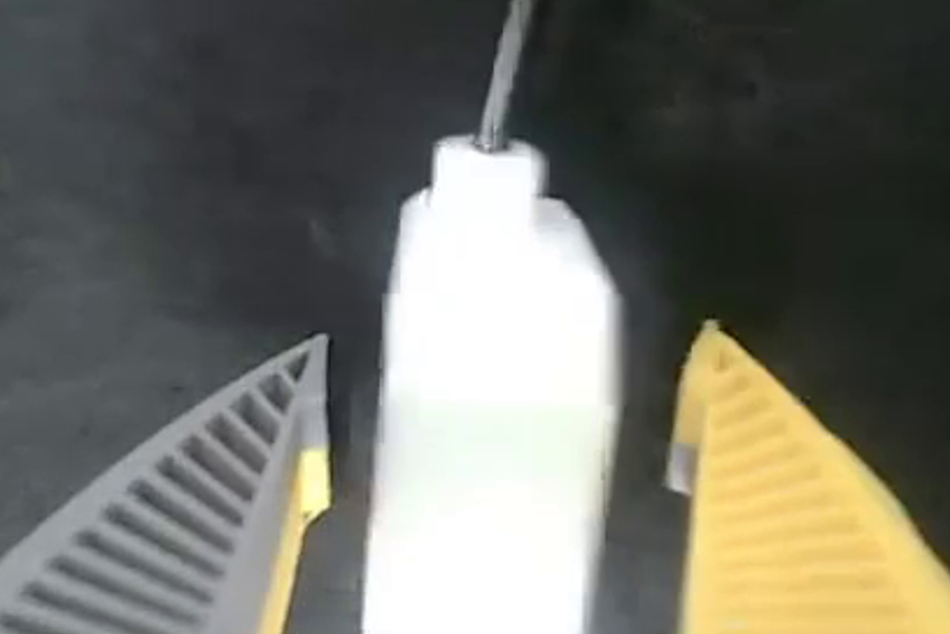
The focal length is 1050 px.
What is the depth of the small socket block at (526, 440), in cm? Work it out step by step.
Physical size ~ 2.5 cm
Edge pixels: (379, 429), (613, 448)
Size in the image = sqrt((613 - 379)**2 + (448 - 429)**2) = 235 px
Distance = focal length * physical size / size in the image = 1050 * 2.5 / 235 = 11.2 cm
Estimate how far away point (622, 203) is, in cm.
13.9
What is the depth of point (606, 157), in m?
0.138
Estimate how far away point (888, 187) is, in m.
0.135
